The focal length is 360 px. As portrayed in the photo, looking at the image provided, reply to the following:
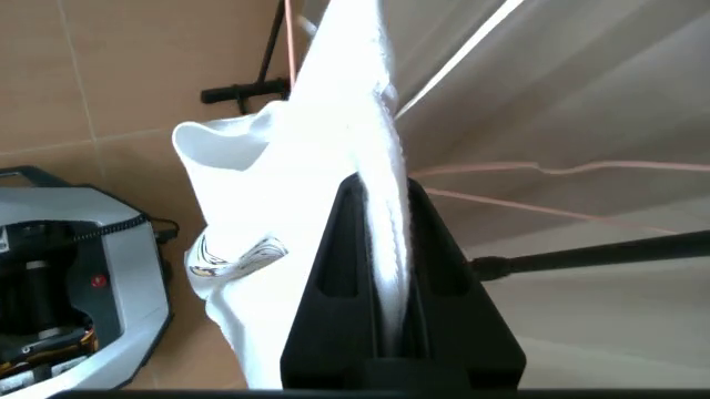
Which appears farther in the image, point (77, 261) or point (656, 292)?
point (77, 261)

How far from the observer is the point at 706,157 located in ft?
1.482

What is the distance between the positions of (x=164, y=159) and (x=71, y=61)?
38.7 cm

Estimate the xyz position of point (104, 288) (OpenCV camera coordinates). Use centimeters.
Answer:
(-54.8, 20.0, 78.8)

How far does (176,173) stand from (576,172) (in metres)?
1.041

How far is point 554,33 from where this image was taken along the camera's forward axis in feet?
1.854

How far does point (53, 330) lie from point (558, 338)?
3.530 feet

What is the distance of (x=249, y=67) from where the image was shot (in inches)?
48.69

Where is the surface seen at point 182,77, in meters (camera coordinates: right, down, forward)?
(-0.547, -0.394, 1.153)

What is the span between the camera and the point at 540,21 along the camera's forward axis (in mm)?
581

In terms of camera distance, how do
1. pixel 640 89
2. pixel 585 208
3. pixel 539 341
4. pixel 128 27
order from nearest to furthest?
pixel 640 89 → pixel 585 208 → pixel 539 341 → pixel 128 27

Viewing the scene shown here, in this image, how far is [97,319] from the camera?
0.774 meters

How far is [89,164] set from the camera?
39.87 inches

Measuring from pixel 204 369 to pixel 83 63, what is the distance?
3.176 feet

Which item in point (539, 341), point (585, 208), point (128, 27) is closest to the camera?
point (585, 208)

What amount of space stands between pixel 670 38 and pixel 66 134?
133.3 cm

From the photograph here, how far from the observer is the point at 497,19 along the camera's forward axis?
0.656m

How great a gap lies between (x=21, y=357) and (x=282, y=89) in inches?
39.03

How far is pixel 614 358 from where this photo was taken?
0.677m

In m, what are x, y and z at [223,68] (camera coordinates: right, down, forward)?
(-0.433, -0.441, 1.205)

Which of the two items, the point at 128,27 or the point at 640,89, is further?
the point at 128,27

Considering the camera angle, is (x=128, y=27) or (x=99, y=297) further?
(x=128, y=27)

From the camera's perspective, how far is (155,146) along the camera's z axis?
1.085 meters
